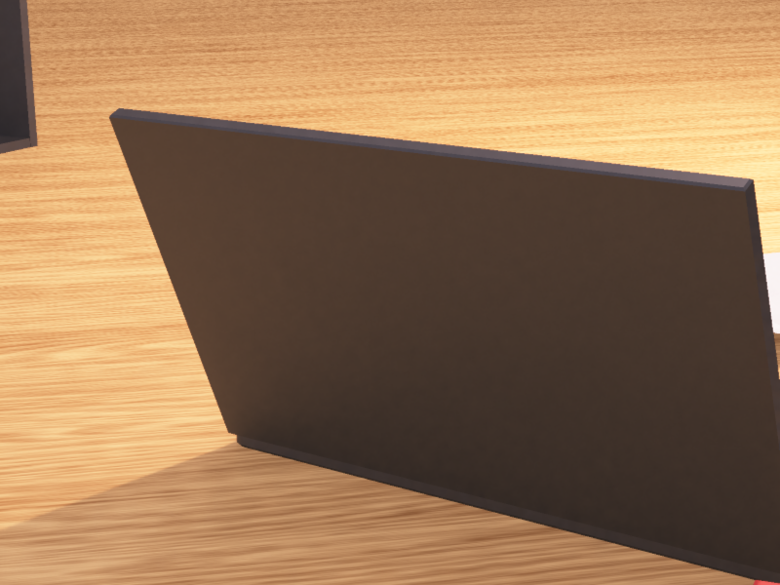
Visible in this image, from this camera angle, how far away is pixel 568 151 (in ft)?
5.442

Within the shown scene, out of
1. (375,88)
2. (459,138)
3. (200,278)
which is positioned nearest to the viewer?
(200,278)

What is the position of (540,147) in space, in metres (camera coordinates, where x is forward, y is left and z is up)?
(1.682, -0.157, 0.151)

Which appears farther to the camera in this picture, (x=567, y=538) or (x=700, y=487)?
(x=567, y=538)

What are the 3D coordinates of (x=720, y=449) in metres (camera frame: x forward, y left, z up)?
(0.664, -0.136, -0.065)

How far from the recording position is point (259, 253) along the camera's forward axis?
755 millimetres

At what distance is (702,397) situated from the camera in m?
0.651

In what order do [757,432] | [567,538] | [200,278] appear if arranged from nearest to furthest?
1. [757,432]
2. [567,538]
3. [200,278]

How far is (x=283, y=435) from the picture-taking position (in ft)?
2.740

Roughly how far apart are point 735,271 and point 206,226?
0.272m

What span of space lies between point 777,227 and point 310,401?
2.103 feet

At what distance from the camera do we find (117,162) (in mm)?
1640

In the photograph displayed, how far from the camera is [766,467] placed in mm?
655

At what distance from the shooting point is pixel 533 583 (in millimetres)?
700

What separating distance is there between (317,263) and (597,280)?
148 millimetres

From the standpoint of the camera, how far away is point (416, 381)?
74.7cm

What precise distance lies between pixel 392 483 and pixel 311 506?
45 mm

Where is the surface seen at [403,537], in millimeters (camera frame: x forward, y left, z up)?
(748, -6, -114)

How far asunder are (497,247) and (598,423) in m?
0.093

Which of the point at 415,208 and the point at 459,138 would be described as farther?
the point at 459,138

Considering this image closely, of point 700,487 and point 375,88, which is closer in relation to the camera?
point 700,487

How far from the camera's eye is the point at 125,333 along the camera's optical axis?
1.065 metres

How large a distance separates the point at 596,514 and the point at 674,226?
0.587 feet
